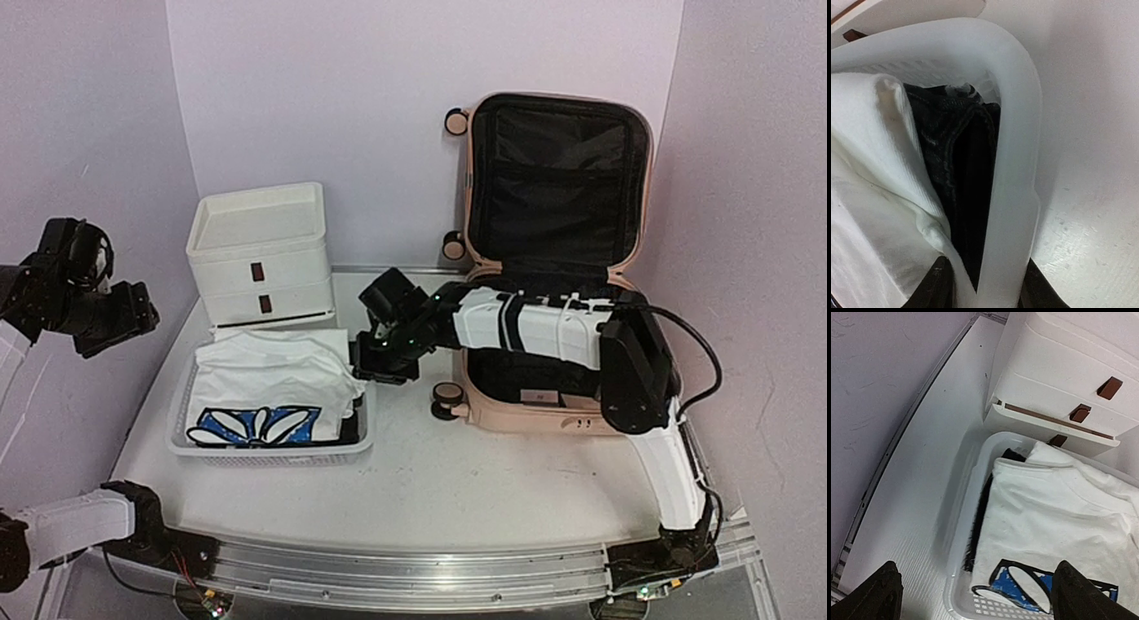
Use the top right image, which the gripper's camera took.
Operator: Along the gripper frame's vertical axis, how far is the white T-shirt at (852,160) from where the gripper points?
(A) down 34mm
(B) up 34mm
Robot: B
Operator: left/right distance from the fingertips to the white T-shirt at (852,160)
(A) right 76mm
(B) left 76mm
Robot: B
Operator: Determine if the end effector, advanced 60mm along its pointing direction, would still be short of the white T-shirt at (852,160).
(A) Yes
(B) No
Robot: B
